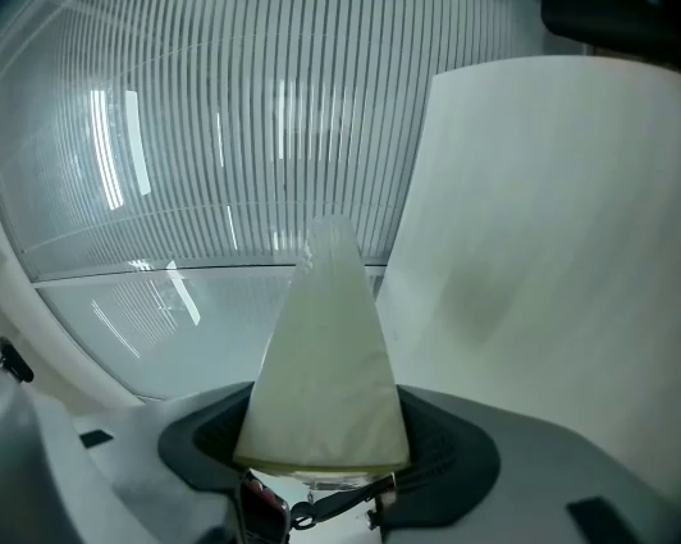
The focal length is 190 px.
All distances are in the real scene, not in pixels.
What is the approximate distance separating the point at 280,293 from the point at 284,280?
0.155 ft

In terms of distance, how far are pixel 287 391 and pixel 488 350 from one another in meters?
0.240

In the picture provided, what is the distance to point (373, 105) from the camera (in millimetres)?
308

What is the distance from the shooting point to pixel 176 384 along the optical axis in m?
0.770

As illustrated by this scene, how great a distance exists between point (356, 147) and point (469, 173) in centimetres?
21.9

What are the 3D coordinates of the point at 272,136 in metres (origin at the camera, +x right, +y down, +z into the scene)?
(-0.126, -0.259, 0.314)

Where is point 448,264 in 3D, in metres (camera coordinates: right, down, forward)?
(0.168, -0.013, 0.281)

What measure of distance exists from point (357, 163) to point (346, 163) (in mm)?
25

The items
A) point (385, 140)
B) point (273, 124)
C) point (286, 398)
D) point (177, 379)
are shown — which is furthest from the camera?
point (177, 379)

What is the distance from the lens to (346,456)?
58 mm

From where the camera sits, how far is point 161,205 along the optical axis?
1.105 feet

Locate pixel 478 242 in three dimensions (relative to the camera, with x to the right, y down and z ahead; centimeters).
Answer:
(17.9, -4.0, 22.4)

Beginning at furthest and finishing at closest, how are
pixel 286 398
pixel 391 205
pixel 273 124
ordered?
pixel 391 205
pixel 273 124
pixel 286 398

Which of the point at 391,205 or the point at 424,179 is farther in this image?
the point at 391,205

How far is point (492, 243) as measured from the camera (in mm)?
201

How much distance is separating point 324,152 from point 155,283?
0.597 metres

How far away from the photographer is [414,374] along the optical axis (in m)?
0.354

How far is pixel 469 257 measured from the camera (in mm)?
240

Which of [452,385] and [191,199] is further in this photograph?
[191,199]

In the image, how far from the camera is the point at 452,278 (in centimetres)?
27.1

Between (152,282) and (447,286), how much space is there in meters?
0.748

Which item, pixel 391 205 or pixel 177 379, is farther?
pixel 177 379

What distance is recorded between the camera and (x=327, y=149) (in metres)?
0.347
